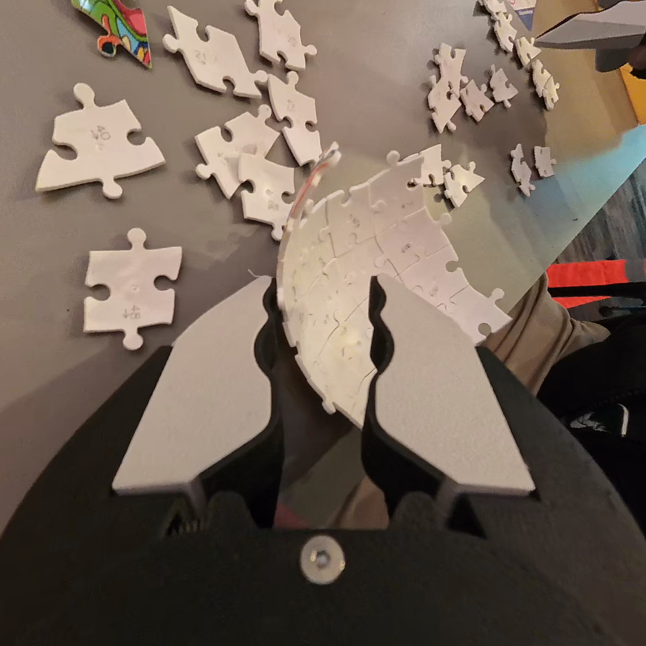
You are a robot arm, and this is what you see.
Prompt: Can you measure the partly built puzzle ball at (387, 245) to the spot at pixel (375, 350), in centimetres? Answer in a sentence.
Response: The vector from the partly built puzzle ball at (387, 245) to the spot at pixel (375, 350) has a length of 8.0 centimetres.

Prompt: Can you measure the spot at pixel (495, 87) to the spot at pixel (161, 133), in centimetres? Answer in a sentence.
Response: The vector from the spot at pixel (495, 87) to the spot at pixel (161, 133) has a length of 26.9 centimetres.

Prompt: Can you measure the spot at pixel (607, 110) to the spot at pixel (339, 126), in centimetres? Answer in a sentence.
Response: The vector from the spot at pixel (607, 110) to the spot at pixel (339, 126) has a length of 46.4 centimetres.

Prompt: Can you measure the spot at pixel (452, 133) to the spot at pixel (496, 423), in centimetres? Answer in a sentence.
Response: The vector from the spot at pixel (452, 133) to the spot at pixel (496, 423) has a length of 23.1 centimetres.

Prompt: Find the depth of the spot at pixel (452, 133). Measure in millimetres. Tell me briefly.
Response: The spot at pixel (452, 133) sits 241 millimetres from the camera.

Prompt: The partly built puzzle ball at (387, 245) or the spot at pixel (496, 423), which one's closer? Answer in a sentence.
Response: Looking at the spot at pixel (496, 423) and the partly built puzzle ball at (387, 245), what sits nearer the lens is the spot at pixel (496, 423).

